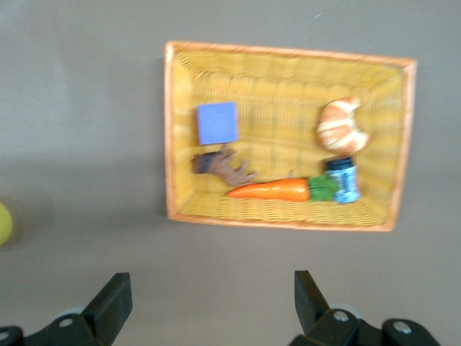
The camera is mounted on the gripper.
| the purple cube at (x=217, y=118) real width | 6 cm |
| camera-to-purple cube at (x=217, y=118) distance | 44 cm |
